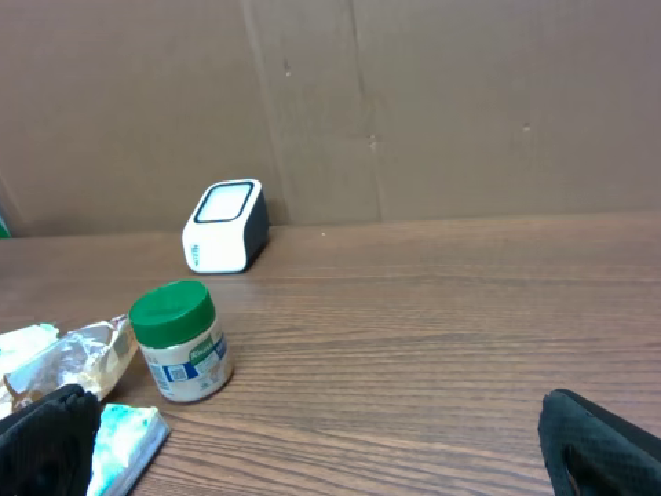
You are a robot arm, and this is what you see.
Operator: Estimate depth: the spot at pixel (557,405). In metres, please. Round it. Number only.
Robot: 0.09
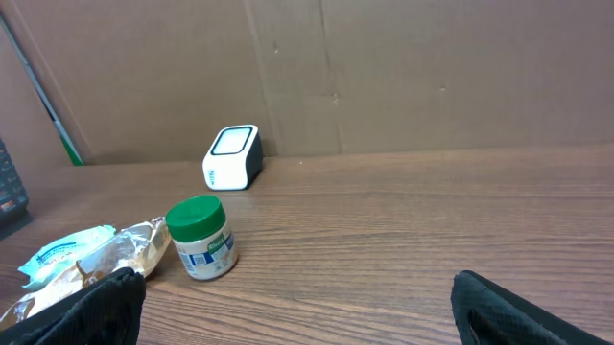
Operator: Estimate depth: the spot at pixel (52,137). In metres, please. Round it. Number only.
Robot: 0.95
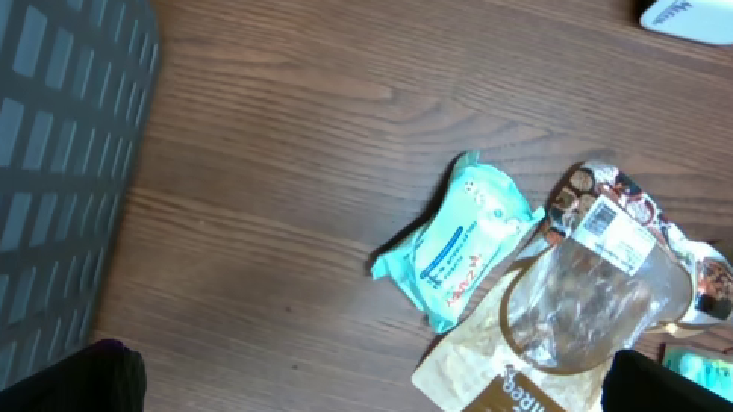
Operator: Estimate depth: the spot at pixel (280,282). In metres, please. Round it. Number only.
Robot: 0.38
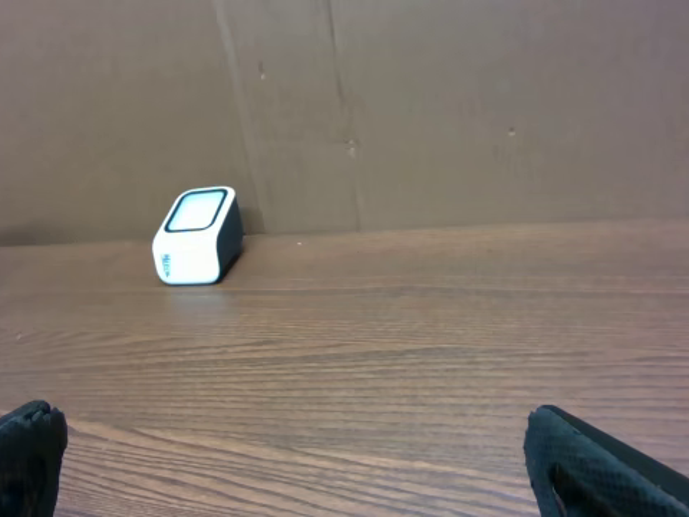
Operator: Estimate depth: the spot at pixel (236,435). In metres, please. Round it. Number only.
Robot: 0.34
